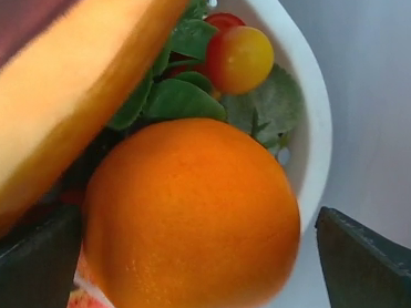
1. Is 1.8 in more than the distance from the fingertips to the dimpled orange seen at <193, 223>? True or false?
True
